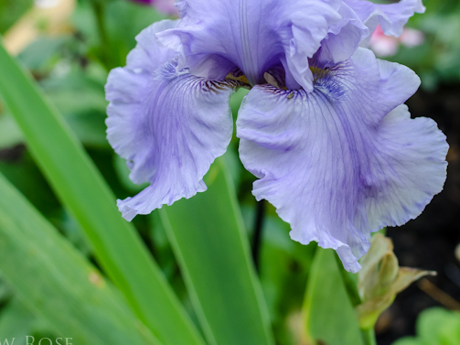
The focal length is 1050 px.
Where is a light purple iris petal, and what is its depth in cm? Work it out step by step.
Position in the image: (343, 153)
Edges: (240, 142), (445, 166)
Apparent size = sqrt((445 - 240)^2 + (166 - 142)^2) = 206 px
Physical size ≈ 6.6 cm
Depth = focal length * physical size / apparent size = 1050 * 6.6 / 206 = 33.6 cm
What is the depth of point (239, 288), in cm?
44.4
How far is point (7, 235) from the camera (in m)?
0.413
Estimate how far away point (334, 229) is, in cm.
32.8
